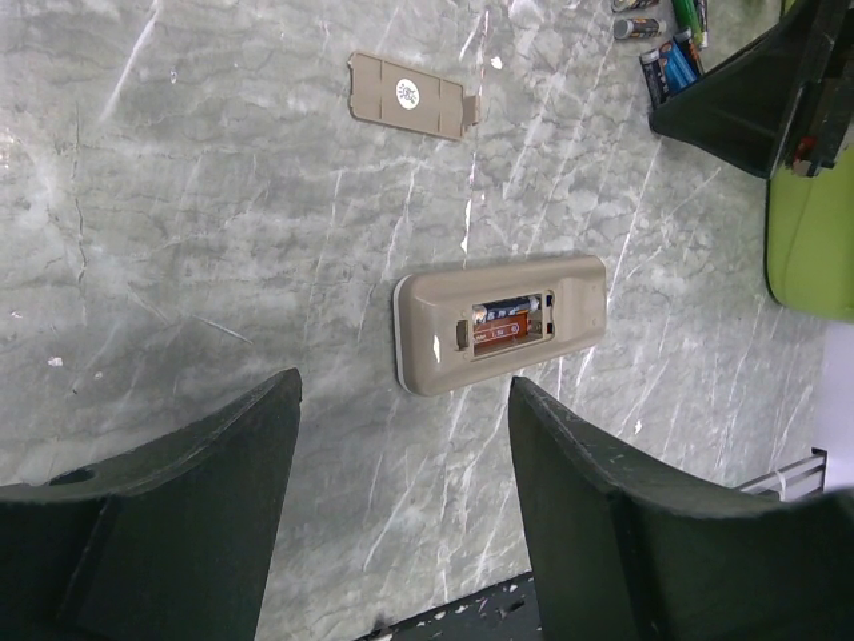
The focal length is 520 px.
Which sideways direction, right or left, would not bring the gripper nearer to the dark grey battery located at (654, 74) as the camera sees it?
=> left
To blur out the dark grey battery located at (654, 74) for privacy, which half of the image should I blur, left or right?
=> right
